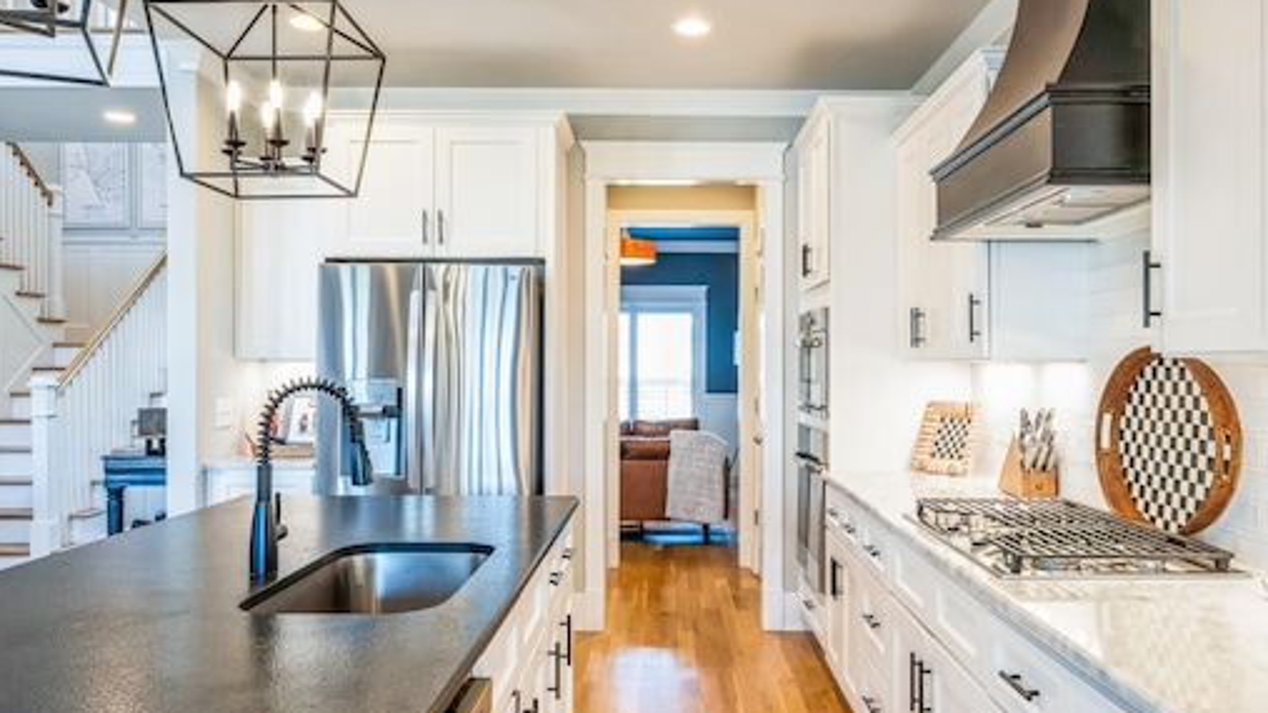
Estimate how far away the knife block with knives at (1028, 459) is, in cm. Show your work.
Edge pixels: (1026, 409), (1025, 499)
Actual size ≈ 29.5 cm
Size in the image = √((1026 - 1025)² + (499 - 409)²) = 90 px
Focal length ≈ 940 px
Distance = focal length × actual size / size in the image = 940 × 29.5 / 90 = 308.1 cm
